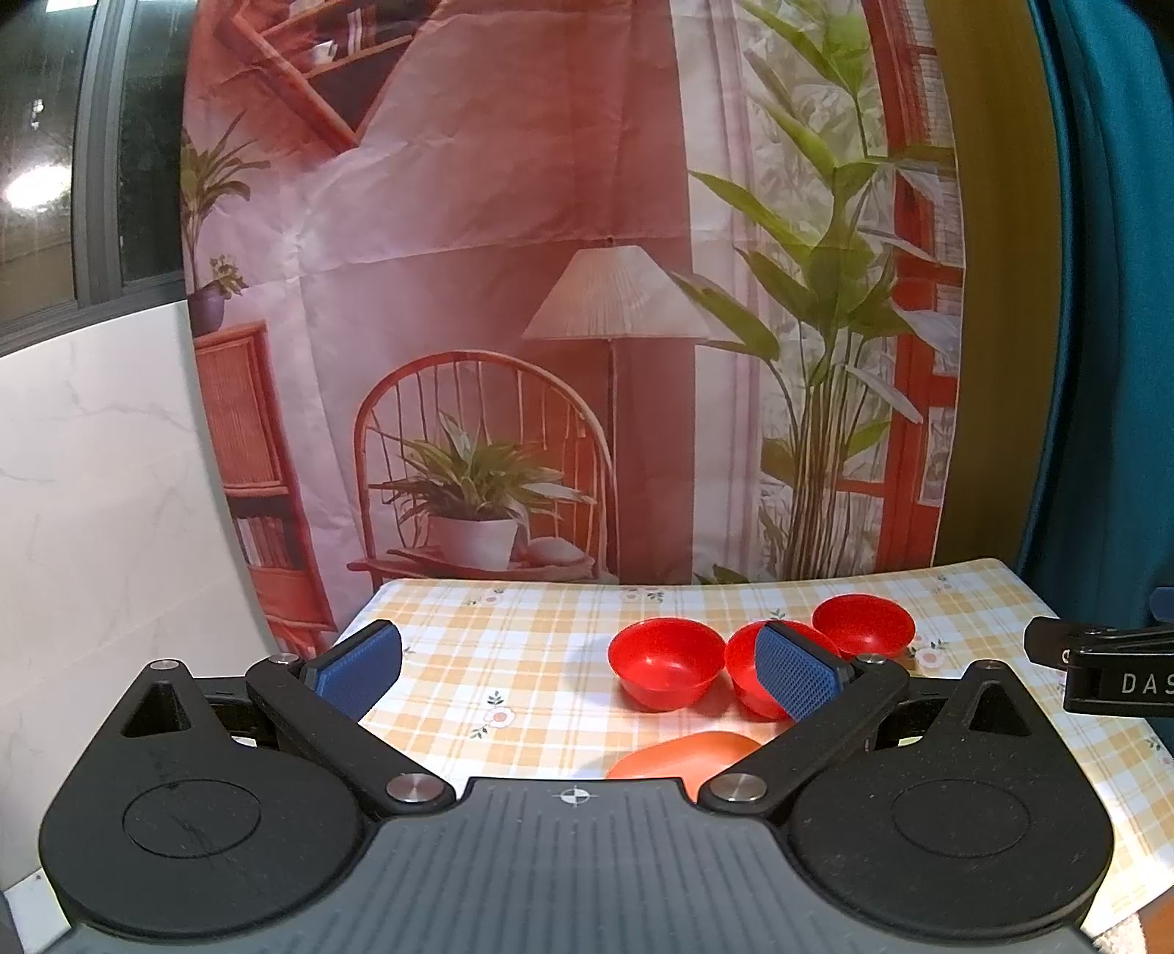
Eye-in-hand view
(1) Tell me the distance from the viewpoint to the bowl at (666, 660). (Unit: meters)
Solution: The depth is 0.527 m.
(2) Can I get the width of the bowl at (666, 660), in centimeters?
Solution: Roughly 10.5 cm.
